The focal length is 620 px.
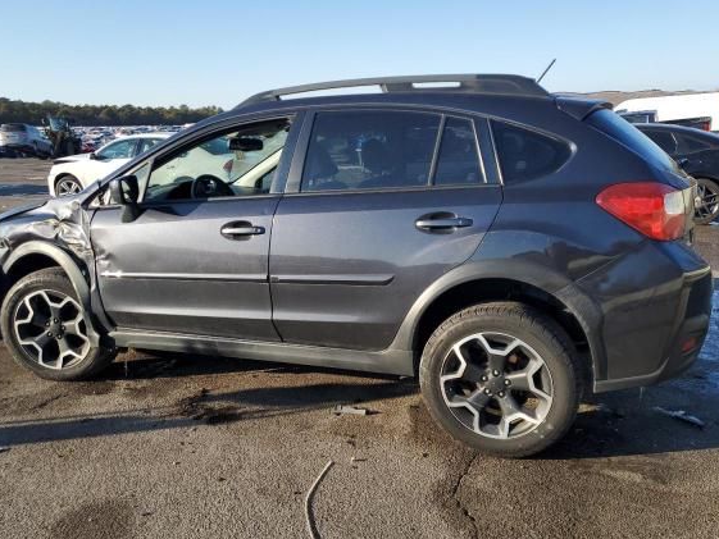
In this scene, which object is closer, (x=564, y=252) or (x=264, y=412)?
(x=564, y=252)

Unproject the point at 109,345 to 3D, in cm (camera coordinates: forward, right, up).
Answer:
(404, -162, -49)

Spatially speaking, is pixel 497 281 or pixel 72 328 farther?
pixel 72 328

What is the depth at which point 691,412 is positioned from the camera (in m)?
3.60

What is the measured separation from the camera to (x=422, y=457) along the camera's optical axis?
3195mm

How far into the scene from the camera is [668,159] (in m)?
3.35

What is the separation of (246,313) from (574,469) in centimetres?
194

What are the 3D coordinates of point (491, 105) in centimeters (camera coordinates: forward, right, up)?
(325, 68, 85)

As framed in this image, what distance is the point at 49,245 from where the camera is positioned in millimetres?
4067

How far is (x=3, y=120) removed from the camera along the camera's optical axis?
7135 cm

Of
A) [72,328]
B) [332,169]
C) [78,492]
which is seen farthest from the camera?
[72,328]

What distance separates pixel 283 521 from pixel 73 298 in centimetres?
223

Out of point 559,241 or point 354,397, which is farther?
point 354,397

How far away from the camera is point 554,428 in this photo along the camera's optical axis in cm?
305

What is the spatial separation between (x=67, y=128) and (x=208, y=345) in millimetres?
32963

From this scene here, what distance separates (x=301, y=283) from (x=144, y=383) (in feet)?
5.09

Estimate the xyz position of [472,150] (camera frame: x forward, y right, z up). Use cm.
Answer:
(323, 58, 62)

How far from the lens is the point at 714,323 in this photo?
5.02 metres

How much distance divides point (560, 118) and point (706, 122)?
16.1 meters

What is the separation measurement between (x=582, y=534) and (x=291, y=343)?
180cm

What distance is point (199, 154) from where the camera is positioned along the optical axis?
465 cm

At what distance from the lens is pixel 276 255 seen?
3.43 metres

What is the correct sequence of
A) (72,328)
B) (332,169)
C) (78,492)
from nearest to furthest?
(78,492) < (332,169) < (72,328)
